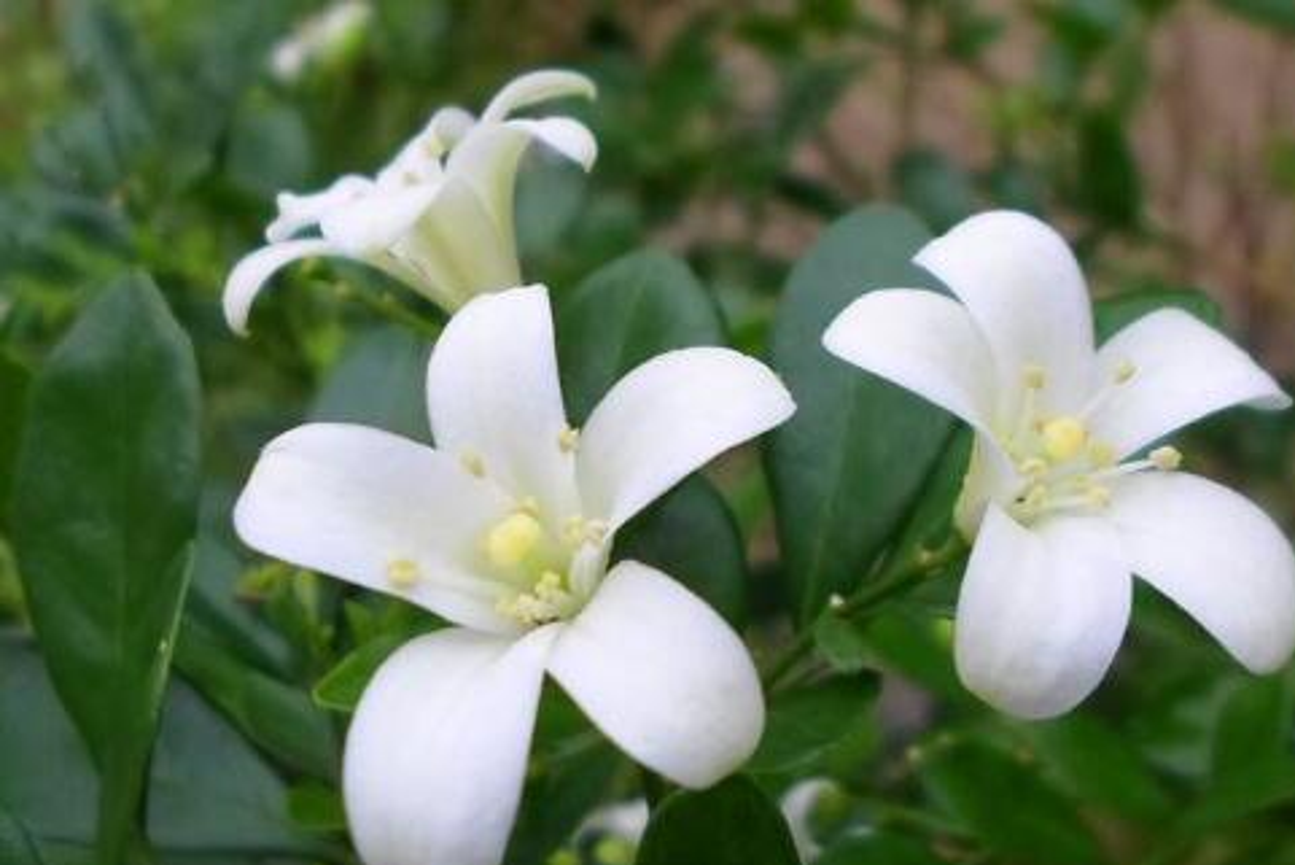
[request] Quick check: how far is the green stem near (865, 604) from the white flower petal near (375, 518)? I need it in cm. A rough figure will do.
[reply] Looks like 3 centimeters.
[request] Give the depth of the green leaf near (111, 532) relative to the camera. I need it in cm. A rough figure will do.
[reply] 17 centimeters.
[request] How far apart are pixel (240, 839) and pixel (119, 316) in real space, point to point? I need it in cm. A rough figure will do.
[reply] Around 4 centimeters.
